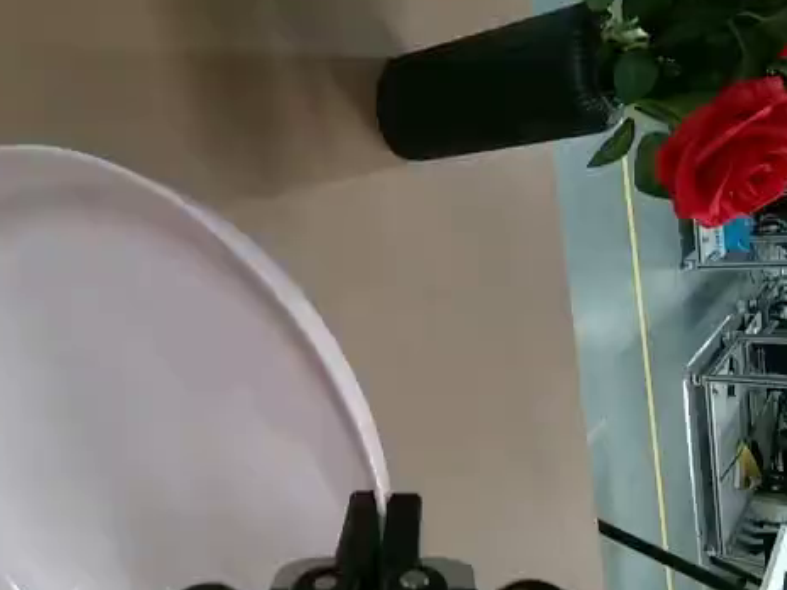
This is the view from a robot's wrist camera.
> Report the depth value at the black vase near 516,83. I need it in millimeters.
486
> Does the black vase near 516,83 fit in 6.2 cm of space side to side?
no
